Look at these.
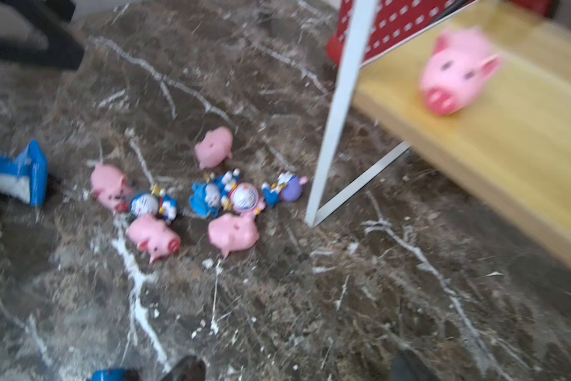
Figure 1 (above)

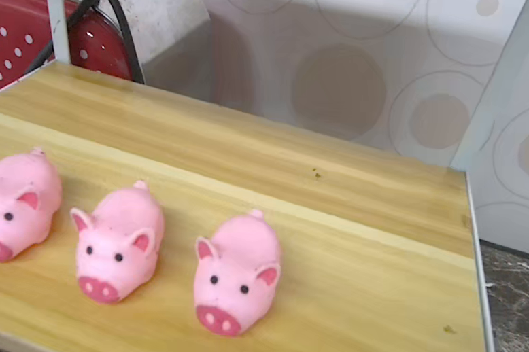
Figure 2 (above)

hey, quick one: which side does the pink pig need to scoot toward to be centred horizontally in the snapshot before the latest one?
left
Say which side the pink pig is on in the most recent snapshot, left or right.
left
